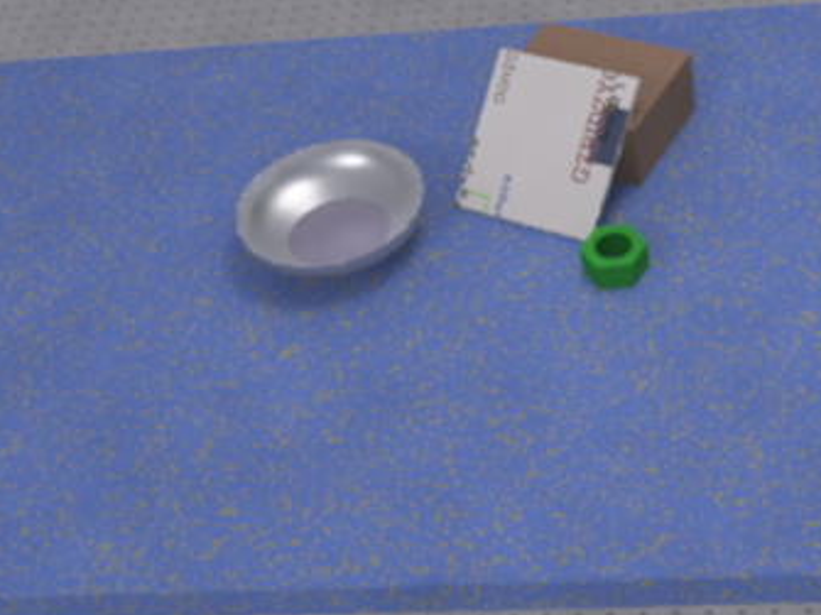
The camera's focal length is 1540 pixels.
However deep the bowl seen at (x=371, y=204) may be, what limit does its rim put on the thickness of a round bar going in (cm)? 12.7
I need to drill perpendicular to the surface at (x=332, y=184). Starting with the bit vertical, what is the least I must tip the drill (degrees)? 28
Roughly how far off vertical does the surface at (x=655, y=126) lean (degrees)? 1
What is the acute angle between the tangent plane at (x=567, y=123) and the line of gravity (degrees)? 51
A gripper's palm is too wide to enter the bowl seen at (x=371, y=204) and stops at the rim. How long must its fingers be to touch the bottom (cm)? 2.9
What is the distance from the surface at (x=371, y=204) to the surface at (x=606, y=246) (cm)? 17.9
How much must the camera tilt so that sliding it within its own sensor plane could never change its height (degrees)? 47
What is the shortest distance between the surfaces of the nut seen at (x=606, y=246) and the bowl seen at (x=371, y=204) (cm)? 11.3
